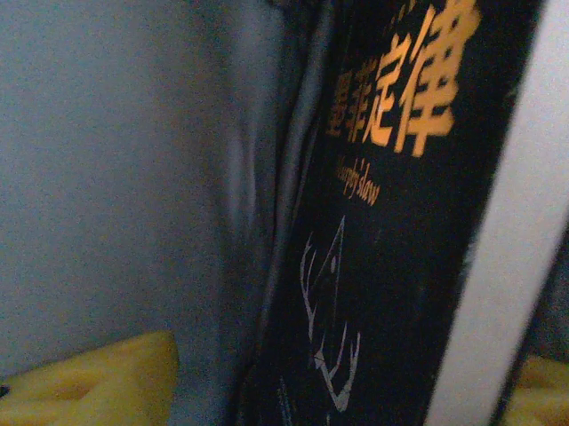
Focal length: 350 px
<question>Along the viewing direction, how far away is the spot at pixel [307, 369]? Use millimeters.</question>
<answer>Roughly 93 mm from the viewpoint.</answer>
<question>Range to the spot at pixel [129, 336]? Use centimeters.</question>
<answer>About 9.5 cm from the camera.</answer>
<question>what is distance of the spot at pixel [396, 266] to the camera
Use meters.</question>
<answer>About 0.062 m from the camera.</answer>
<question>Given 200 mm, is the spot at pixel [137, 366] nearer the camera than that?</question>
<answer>Yes</answer>
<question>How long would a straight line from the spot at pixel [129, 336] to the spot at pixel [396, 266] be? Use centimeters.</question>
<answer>Close to 7.6 cm.</answer>
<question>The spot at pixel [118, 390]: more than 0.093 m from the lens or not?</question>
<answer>No</answer>
